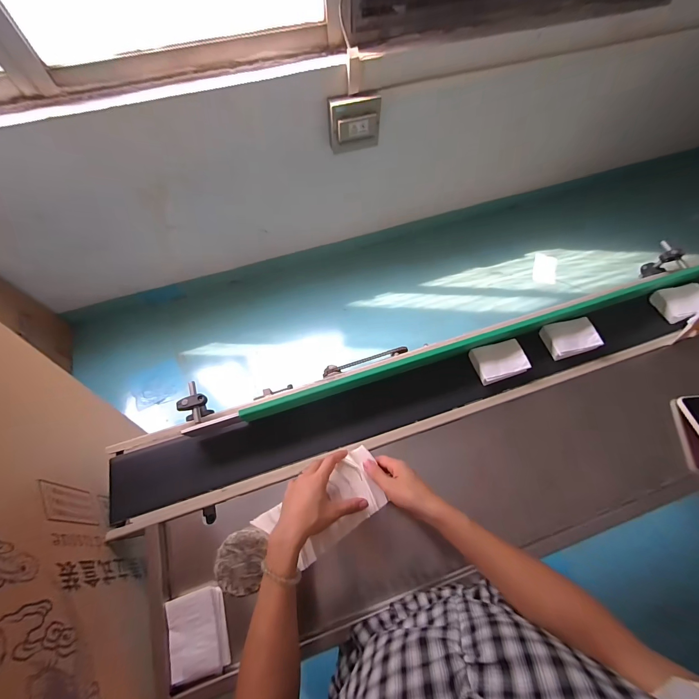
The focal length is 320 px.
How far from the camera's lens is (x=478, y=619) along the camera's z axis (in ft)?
1.000

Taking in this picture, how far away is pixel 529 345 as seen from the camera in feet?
2.304

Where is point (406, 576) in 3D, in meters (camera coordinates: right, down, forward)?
(0.106, 0.420, 0.583)

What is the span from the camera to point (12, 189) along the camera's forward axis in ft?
4.183

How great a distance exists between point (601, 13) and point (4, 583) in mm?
2285

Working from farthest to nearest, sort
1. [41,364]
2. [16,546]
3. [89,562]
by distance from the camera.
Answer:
[41,364] > [89,562] > [16,546]

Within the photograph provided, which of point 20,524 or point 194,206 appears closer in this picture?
point 20,524

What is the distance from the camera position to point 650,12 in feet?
4.119

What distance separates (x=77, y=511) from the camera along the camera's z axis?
0.517 metres

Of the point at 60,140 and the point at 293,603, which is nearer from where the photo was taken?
the point at 293,603

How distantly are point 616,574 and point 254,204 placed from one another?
2828 millimetres

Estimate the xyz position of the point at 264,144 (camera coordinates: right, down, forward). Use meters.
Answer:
(-0.429, -1.035, 1.599)

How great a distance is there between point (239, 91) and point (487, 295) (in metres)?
1.635

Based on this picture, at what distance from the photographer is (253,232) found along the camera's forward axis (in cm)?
183.9

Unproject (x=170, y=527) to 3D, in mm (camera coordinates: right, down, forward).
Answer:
(-339, 336, 599)

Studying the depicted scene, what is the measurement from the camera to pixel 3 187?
1257 millimetres

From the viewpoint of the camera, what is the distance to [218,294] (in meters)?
1.976

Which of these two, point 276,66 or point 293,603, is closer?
point 293,603

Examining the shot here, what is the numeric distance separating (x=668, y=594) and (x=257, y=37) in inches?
116.39

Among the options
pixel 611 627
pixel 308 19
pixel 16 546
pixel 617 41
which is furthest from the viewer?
pixel 617 41

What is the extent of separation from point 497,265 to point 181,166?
1.900m

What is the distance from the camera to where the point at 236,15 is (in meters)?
1.075

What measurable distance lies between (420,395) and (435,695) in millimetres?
514
